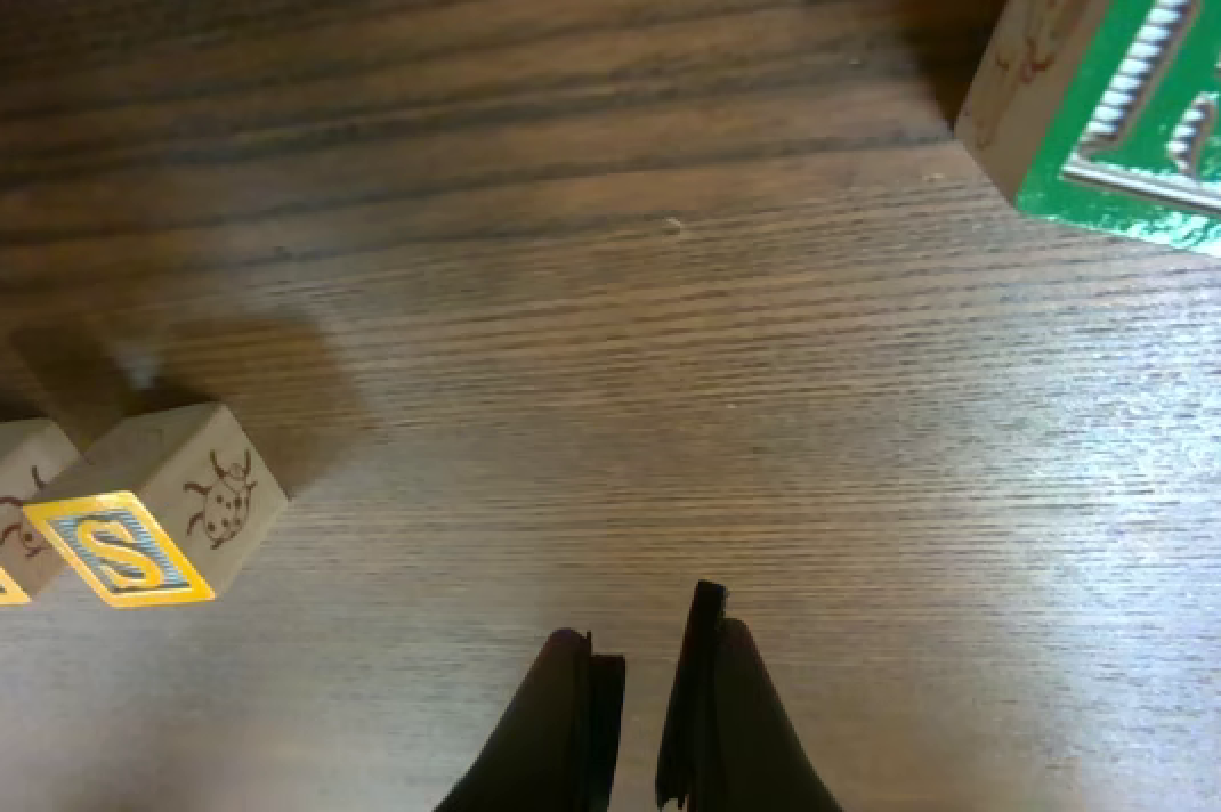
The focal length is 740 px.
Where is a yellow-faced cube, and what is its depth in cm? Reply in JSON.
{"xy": [158, 512], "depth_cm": 14.1}
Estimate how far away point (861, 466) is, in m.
0.145
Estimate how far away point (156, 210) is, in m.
0.138
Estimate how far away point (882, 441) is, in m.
0.141
